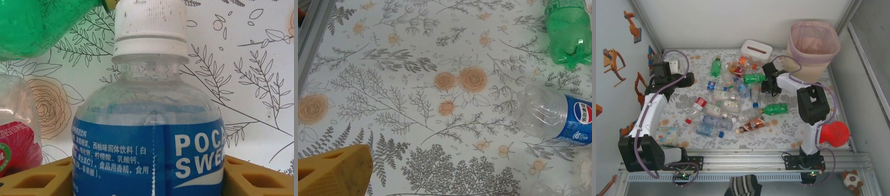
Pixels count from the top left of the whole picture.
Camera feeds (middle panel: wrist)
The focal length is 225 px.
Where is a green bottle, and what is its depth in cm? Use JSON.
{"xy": [568, 28], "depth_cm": 30.0}
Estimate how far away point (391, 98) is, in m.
0.305
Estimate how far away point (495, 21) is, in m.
0.368
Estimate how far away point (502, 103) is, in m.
0.314
